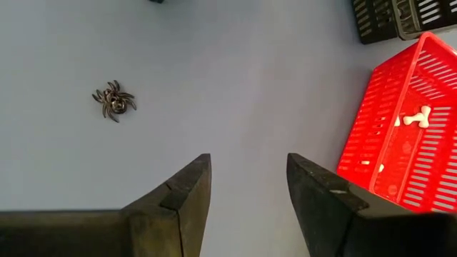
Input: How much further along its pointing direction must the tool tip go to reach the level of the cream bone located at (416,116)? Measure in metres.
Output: 0.150
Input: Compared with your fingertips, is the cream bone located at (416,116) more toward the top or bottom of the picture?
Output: top
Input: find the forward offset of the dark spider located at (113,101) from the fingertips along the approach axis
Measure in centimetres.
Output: 8.7
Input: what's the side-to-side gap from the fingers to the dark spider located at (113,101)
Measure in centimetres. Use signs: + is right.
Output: -10.4
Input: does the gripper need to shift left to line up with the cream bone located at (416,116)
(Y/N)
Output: N
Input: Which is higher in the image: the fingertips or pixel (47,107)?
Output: pixel (47,107)
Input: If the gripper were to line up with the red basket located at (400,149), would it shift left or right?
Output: right
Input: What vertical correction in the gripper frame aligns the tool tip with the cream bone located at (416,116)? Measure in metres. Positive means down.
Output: 0.023
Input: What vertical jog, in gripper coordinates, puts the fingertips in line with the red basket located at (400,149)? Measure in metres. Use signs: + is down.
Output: 0.056
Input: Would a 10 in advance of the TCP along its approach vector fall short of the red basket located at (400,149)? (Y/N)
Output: N
